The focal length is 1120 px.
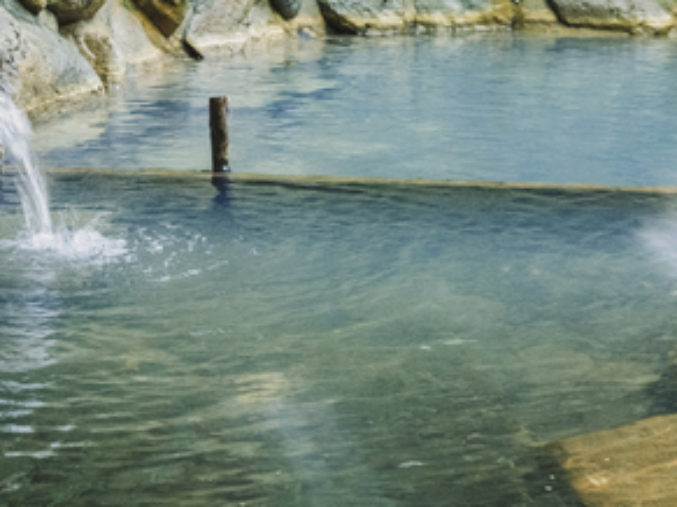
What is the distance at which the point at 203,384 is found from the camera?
4254 millimetres

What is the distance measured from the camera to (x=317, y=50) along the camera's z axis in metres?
13.4

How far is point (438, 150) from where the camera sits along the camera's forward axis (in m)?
8.52

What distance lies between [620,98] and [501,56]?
2.77 m

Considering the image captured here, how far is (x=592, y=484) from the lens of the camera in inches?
133

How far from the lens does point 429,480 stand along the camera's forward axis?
3.49m

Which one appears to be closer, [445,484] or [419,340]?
[445,484]

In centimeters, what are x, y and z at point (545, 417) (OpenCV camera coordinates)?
(73, 58, 392)

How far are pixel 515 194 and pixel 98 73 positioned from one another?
17.5 feet

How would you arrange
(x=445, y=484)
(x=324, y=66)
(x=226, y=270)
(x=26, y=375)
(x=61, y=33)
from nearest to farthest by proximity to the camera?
(x=445, y=484), (x=26, y=375), (x=226, y=270), (x=61, y=33), (x=324, y=66)

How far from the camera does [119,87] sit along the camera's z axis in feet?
35.0

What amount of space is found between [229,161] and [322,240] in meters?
1.96

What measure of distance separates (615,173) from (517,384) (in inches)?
160

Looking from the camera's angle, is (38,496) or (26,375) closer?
(38,496)

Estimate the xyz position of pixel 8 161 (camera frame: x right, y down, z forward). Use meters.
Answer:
(-2.19, -0.62, 7.74)

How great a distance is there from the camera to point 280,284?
5.38m

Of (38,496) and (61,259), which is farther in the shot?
(61,259)

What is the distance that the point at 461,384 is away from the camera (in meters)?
4.23

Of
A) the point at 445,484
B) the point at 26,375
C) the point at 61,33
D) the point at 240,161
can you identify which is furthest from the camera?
the point at 61,33

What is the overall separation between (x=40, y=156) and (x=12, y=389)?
405 cm

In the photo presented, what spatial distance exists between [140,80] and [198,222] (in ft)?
16.6

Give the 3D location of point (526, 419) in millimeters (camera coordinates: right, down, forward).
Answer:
(661, 581, 3901)

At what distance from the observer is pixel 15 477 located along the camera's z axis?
3581mm
